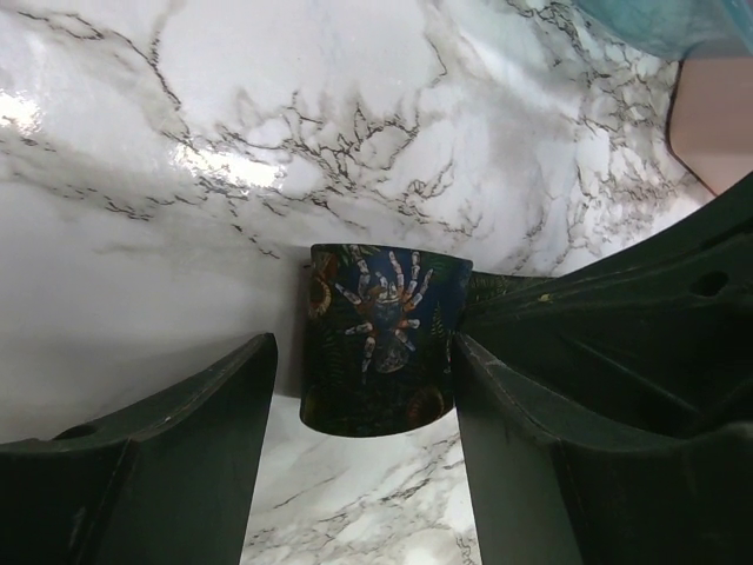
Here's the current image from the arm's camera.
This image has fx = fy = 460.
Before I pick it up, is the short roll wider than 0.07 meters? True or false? False
